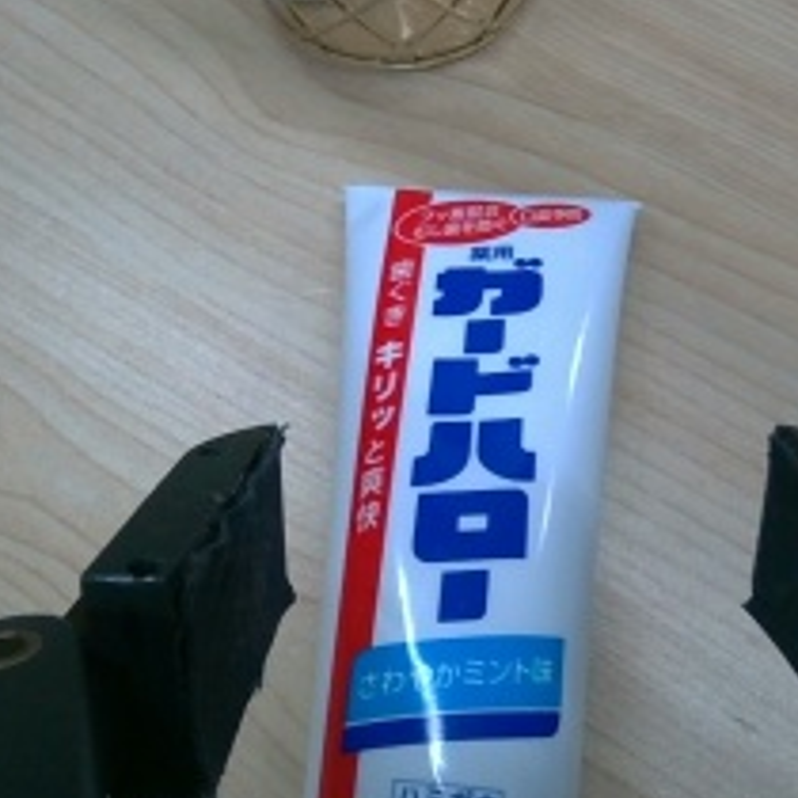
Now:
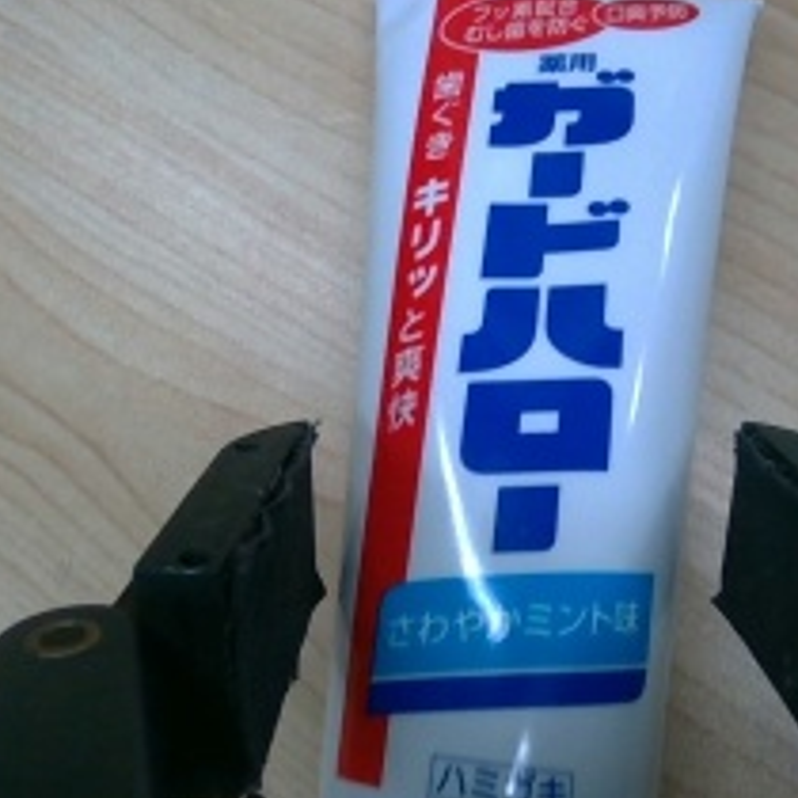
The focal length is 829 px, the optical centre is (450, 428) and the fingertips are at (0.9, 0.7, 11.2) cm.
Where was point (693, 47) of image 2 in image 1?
[587, 240]
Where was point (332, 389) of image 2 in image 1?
[310, 505]
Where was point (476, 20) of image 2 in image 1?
[423, 222]
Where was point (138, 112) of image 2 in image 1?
[154, 287]
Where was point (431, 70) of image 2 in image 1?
[388, 258]
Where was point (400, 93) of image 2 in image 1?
[365, 273]
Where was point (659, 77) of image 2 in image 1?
[562, 262]
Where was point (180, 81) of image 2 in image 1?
[188, 263]
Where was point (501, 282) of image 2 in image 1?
[443, 418]
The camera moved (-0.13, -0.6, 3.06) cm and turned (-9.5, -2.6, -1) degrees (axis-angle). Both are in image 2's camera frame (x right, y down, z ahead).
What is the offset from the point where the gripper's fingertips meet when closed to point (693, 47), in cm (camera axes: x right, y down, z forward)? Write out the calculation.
Match in image 1: (587, 240)
Lens distortion: small
Corrected for the turn = (587, 240) rotated by (9.5, 2.6, 1) degrees = (639, 89)
Parallax in x = 639 - 693 = -54 px
Pixels from centre = 639 - 450 = 189 px
Depth = (focal length × move right - pixels from centre × move ahead) / parallax = (829 × (-0.13) - 189 × 3.06) / (-54) = (-107.77 - 578.34) / (-54) = -686.11 / (-54) = 12.7 cm
Right of the camera = (x - centre x) × depth / focal length = (693 - 450) × 12.7 / 829 = 3.7 cm
Down from the camera = (y - centre y) × depth / focal length = (47 - 428) × 12.7 / 829 = -5.8 cm
Offset = (right, down, depth) - fingertips = (3.7, -5.8, 12.7) - (0.9, 0.7, 11.2) = (2.8, -6.5, 1.5) cm
Between the fingers? no
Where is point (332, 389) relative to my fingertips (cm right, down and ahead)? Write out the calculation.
Match in image 1: (310, 505)
Lens distortion: small
Corrected for the turn = (310, 505) rotated by (9.5, 2.6, 1) degrees = (349, 365)
Parallax in y = 365 - 389 = -24 px
Pixels from centre = 365 - 428 = -63 px
Depth = (focal length × move down - pixels from centre × move ahead) / parallax = (829 × (-0.6) - (-63) × 3.06) / (-24) = (-497.4 - (-192.78)) / (-24) = -304.62 / (-24) = 12.7 cm
Right of the camera = (x - centre x) × depth / focal length = (332 - 450) × 12.7 / 829 = -1.8 cm
Down from the camera = (y - centre y) × depth / focal length = (389 - 428) × 12.7 / 829 = -0.6 cm
Offset = (right, down, depth) - fingertips = (-1.8, -0.6, 12.7) - (0.9, 0.7, 11.2) = (-2.7, -1.3, 1.5) cm
Between the fingers? no
